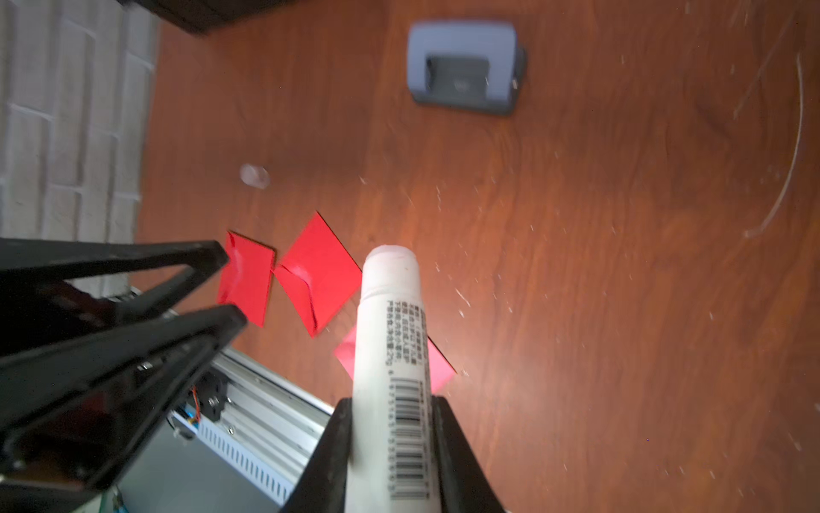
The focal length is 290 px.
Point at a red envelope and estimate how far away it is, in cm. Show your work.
Position in the image: (317, 273)
Opposite edges: (293, 245), (340, 308)
Span in pixels = √((340 − 293)² + (308 − 245)²) = 79 px
Real span ≈ 10.3 cm
Distance from the camera = focal length × real span ÷ span in pixels = 290 × 10.3 ÷ 79 = 37.8 cm
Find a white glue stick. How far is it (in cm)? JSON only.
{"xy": [391, 465], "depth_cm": 7.1}
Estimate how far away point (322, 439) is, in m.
0.072
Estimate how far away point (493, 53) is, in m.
0.233
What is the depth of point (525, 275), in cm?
26.4
